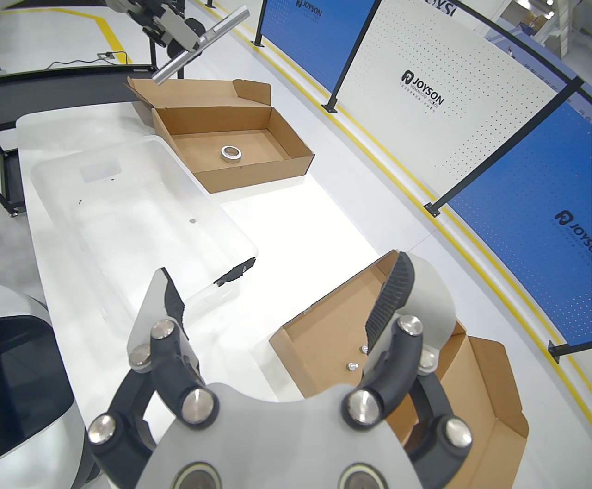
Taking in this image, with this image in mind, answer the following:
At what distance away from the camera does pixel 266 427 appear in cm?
5.2

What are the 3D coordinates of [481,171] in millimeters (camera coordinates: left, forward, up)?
(-1375, 1498, 504)

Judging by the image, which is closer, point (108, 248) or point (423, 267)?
point (423, 267)

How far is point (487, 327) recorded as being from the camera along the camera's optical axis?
1404mm

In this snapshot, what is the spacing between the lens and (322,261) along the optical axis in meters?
0.475

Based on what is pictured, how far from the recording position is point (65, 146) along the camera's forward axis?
433 mm

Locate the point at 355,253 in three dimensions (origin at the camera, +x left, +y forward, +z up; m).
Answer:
(-0.157, 0.523, -0.029)

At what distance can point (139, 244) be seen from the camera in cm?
37.5

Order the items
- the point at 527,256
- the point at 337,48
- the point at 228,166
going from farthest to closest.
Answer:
the point at 337,48 → the point at 527,256 → the point at 228,166

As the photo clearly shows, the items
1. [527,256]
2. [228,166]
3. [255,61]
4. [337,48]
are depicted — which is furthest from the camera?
[255,61]

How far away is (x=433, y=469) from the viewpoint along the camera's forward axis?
2.03 inches

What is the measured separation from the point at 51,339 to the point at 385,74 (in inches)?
92.67

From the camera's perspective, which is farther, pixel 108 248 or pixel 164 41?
pixel 108 248

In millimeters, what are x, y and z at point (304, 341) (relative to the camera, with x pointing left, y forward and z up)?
(-26, 370, -167)

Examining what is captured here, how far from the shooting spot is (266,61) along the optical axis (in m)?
2.216

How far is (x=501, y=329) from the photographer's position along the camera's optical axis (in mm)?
1428

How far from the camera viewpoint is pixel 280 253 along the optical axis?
452mm

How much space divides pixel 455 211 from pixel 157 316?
2.140 metres

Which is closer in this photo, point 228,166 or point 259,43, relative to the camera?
point 228,166

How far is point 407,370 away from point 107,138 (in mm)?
654

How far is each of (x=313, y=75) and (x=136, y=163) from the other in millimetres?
2324

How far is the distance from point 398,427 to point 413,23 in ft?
7.652

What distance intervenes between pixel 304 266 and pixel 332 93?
7.149ft
